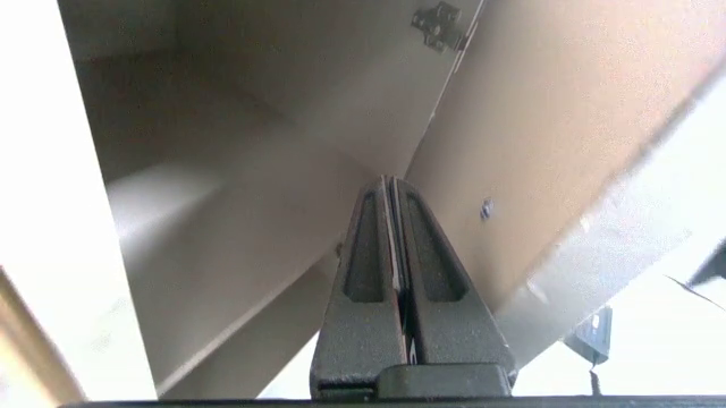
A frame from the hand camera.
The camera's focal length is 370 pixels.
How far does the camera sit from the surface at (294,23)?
51.2 cm.
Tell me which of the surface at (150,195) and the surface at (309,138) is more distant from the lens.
The surface at (309,138).
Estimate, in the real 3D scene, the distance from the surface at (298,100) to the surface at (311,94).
2.9 cm.
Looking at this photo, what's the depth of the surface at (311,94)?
55.6 cm.
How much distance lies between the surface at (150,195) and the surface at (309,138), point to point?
25.0 cm.
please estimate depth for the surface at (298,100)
57.5 cm.
